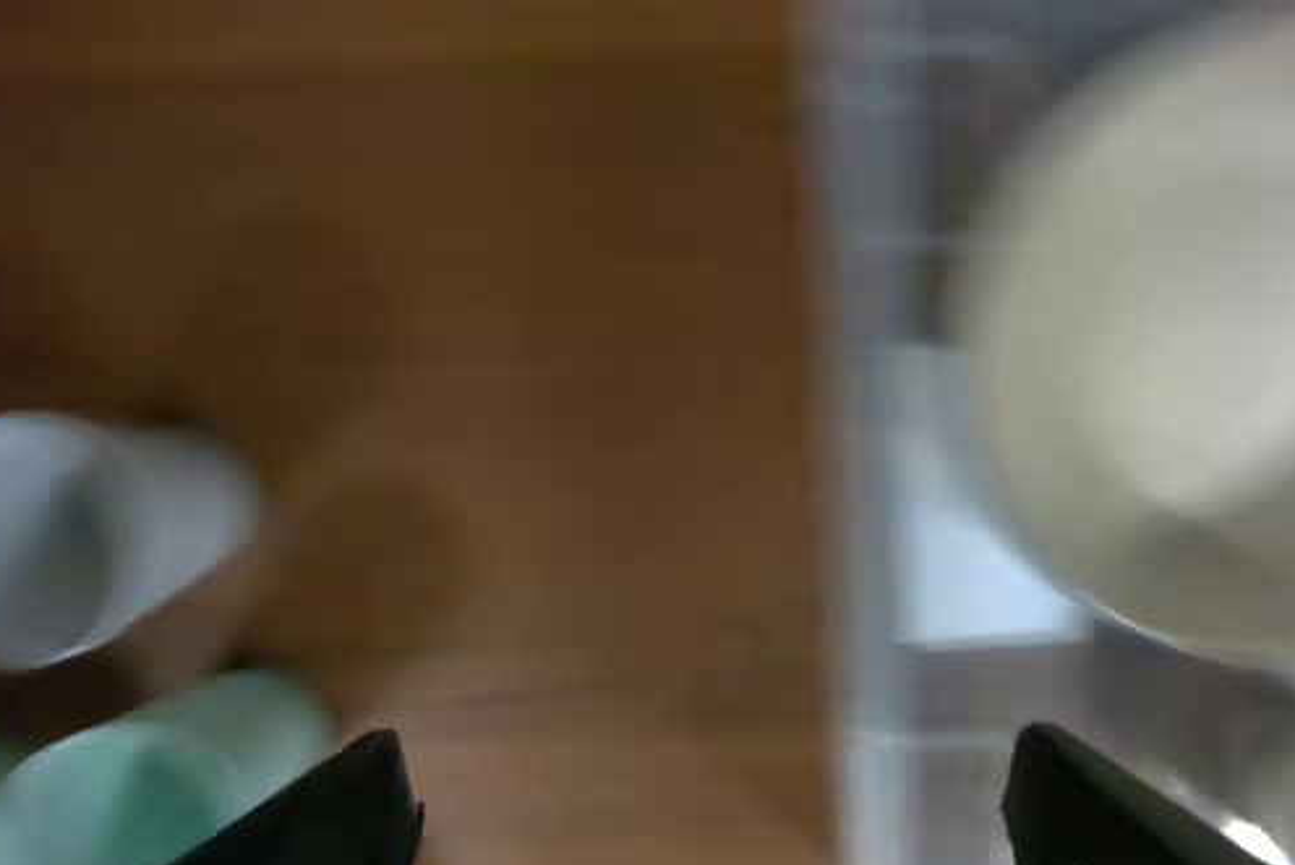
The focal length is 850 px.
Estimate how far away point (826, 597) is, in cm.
35.5
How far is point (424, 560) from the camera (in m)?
0.35
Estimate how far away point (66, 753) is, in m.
0.28
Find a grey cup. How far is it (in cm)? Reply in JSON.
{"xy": [40, 534], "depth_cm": 31.3}
